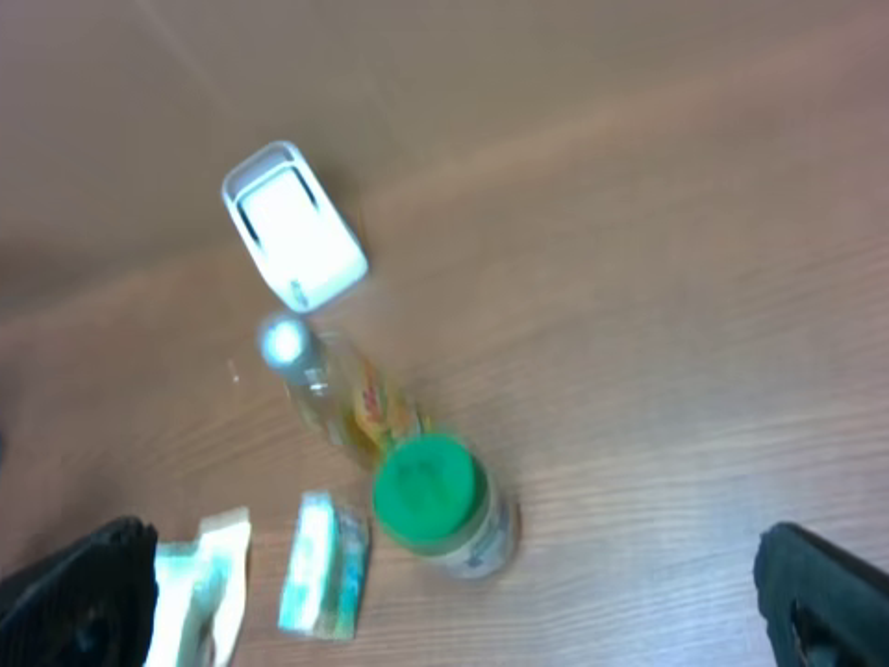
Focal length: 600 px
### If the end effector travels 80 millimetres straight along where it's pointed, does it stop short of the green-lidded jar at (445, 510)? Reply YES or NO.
YES

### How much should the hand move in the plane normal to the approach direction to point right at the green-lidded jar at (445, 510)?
15 millimetres to the left, 156 millimetres down

